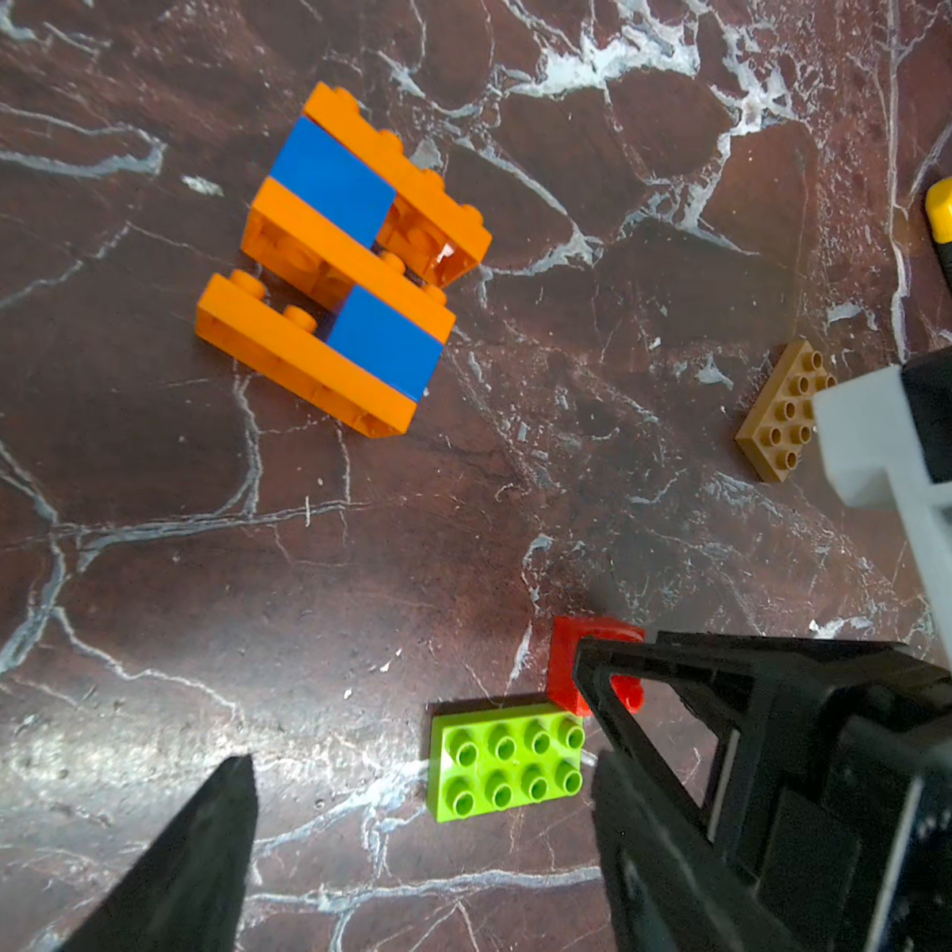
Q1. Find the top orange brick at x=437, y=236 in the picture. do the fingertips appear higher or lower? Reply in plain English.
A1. In the picture, the fingertips appear lower than the top orange brick at x=437, y=236.

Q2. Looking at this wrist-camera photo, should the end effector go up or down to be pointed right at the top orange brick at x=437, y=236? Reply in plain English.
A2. In my own camera frame, to point at the top orange brick at x=437, y=236 I have to go up.

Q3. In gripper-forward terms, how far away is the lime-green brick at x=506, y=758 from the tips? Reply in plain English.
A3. Along the tool axis, the lime-green brick at x=506, y=758 sits beyond the tool tip by 6.9 cm.

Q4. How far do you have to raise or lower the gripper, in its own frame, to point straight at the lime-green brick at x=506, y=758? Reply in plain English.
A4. For the arm to point straight at the lime-green brick at x=506, y=758, its up/down shift in the end effector's frame is 8.8 cm down.

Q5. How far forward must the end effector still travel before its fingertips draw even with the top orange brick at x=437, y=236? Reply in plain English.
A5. For the fingertips to be even with the top orange brick at x=437, y=236, the arm must advance 11.6 cm.

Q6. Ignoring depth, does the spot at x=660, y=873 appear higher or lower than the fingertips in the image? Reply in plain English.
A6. The spot at x=660, y=873 is lower in the image.

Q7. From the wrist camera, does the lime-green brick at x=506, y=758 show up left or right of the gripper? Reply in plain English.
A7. To grasp the lime-green brick at x=506, y=758, the jaws have to slide right.

